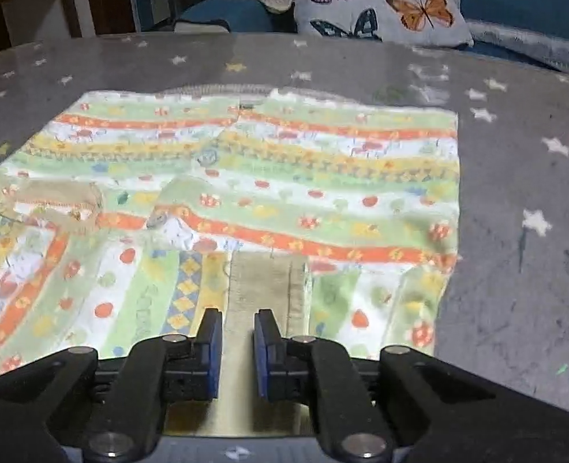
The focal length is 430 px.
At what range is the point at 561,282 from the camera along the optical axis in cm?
19.4

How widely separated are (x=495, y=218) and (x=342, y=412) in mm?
207

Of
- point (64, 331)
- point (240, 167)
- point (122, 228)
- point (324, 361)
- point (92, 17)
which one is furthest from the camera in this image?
point (92, 17)

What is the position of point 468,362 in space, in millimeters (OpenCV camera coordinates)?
(80, 56, 166)

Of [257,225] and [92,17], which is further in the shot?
[92,17]

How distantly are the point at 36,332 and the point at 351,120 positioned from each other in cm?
26.6

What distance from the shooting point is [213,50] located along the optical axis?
0.480 metres

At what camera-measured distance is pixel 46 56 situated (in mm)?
541

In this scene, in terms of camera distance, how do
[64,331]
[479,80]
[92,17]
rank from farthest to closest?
1. [92,17]
2. [479,80]
3. [64,331]

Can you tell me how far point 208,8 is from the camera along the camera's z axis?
121.9 cm

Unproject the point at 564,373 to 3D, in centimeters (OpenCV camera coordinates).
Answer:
(12.7, 6.4, 15.4)

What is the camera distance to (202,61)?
17.68 inches

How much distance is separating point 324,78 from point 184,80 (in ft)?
0.458

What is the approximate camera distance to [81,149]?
309 millimetres

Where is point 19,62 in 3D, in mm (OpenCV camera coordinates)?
(-408, -265, 535)

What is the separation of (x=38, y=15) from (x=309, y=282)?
9.319 feet

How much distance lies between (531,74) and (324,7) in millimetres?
1067

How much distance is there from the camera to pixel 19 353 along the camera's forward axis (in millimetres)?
148

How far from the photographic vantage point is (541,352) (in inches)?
6.46

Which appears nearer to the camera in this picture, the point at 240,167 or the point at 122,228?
the point at 122,228

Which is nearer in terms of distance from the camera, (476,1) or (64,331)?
(64,331)

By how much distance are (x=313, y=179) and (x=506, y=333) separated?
0.151 meters

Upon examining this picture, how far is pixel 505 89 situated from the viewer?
0.387 m
